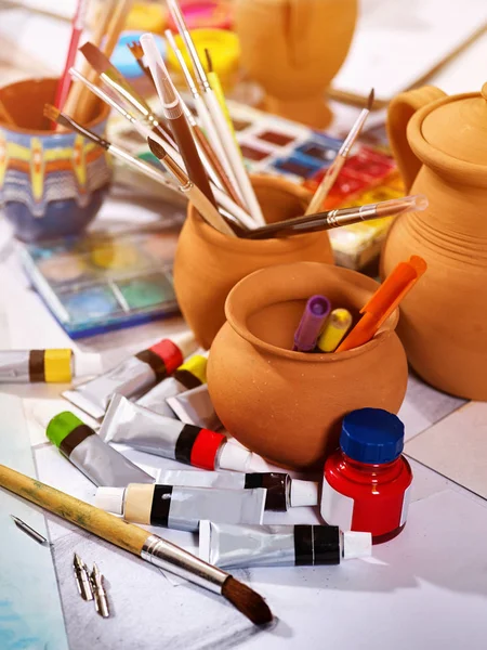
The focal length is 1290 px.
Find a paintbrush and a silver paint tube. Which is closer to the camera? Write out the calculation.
Paintbrush: at (146, 169), depth: about 69.5 cm
Silver paint tube: at (279, 545), depth: about 61.6 cm
Depths: 61.6 < 69.5
Answer: silver paint tube
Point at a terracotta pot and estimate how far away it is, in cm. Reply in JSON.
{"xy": [291, 379], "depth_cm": 62.4}
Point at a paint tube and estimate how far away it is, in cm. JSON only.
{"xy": [238, 480], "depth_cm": 65.3}
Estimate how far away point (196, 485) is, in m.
0.65
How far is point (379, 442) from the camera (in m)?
0.61
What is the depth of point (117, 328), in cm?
77.6
